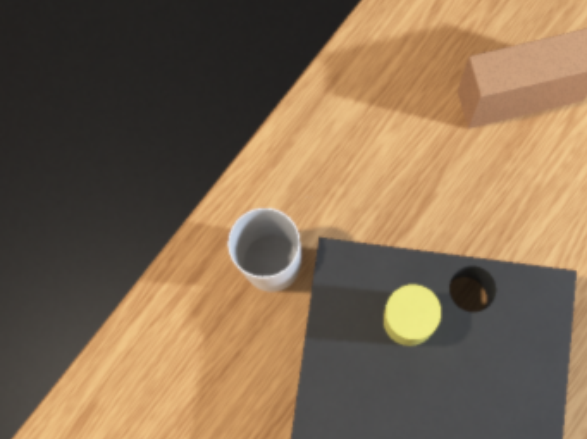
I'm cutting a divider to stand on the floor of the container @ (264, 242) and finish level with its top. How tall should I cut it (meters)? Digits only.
0.079
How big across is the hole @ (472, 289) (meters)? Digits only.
0.036
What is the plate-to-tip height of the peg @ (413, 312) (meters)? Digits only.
0.045
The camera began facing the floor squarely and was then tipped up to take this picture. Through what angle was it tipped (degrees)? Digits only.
13
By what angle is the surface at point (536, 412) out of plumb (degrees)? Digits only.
90
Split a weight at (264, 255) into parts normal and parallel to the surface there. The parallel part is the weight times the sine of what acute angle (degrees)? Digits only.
0
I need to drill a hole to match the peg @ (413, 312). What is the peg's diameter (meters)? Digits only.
0.040
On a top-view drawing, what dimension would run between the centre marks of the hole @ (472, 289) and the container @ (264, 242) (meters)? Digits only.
0.162
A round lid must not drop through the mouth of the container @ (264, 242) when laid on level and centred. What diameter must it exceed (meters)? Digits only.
0.051
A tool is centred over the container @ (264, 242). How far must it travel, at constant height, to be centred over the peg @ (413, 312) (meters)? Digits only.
0.122
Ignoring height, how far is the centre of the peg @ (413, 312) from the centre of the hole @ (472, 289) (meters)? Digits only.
0.055
